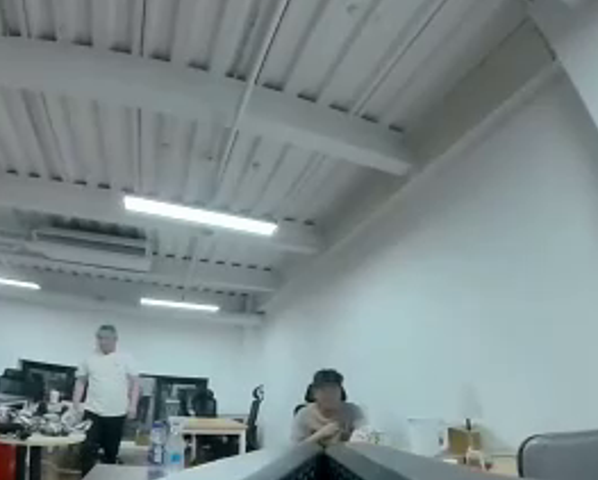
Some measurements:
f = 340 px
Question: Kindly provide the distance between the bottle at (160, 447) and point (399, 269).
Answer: 217 cm

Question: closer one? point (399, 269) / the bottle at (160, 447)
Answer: The bottle at (160, 447)

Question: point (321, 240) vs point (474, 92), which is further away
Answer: Point (321, 240)

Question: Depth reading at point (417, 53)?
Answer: 205 cm

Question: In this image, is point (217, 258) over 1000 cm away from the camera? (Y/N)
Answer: N

